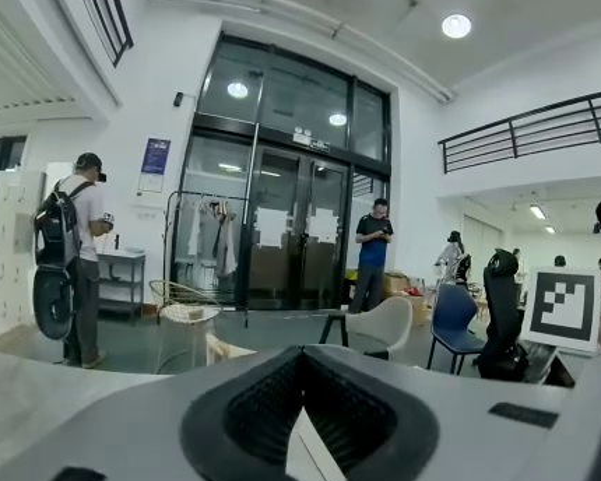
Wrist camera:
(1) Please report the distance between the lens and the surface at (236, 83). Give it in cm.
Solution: ~281.0cm
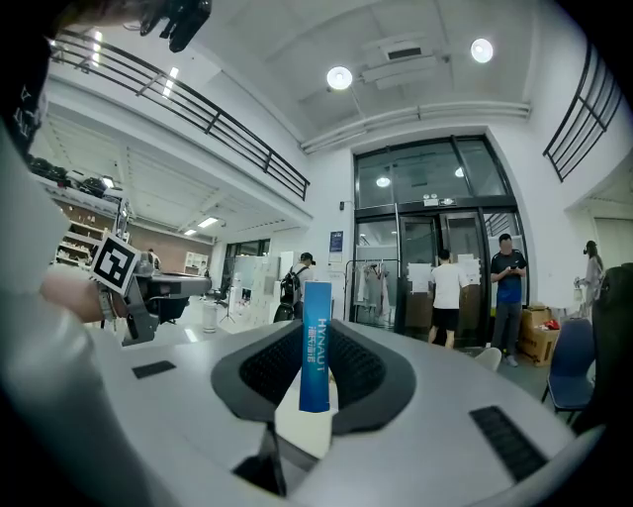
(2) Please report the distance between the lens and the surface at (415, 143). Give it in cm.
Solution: ~281.8cm
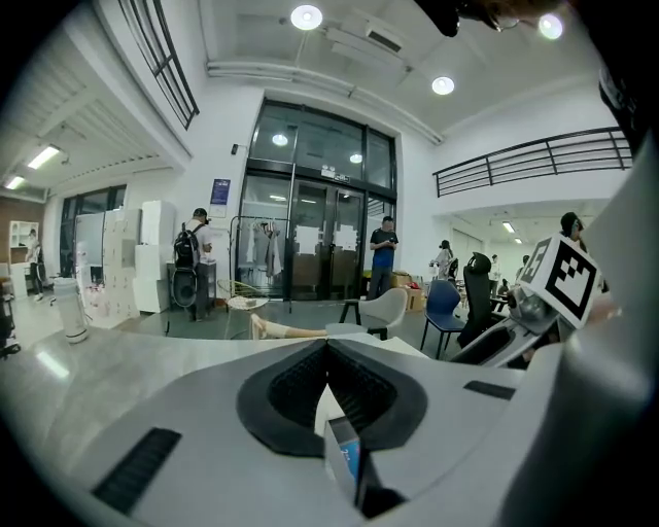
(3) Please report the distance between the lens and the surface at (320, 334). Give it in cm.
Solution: ~62.0cm
